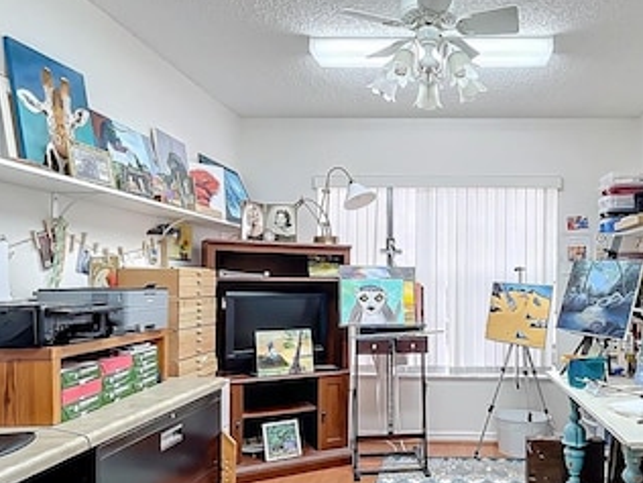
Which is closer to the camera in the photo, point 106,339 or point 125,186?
point 106,339

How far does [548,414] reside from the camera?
4.23m

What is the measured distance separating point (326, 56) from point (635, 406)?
2.41 m

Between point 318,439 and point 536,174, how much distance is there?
2630 mm

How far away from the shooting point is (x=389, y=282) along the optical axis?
4.12 metres

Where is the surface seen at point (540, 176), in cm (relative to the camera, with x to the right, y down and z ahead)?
(176, -52, 440)

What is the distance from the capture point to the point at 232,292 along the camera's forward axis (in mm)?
4186

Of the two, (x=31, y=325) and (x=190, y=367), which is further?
(x=190, y=367)

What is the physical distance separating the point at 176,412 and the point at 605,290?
8.26 ft

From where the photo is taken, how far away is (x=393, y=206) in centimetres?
466

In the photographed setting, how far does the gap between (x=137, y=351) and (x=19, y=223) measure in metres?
0.70

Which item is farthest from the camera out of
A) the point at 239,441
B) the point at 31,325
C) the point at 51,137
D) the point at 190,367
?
the point at 239,441

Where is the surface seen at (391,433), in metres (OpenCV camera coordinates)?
(0.57, 1.52, 4.44)

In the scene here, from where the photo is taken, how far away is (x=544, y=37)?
9.63ft

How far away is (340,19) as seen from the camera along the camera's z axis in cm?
301

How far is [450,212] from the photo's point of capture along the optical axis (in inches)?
180

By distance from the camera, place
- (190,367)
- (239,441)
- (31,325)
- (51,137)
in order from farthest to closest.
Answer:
(239,441)
(190,367)
(51,137)
(31,325)

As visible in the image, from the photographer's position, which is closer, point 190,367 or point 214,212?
point 190,367

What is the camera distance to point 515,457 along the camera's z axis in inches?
157

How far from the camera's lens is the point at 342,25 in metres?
3.07

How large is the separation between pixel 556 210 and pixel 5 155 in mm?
3587

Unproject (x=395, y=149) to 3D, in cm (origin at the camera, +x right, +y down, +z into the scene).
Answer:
(63, -72, 465)

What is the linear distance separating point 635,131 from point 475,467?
2.88 meters
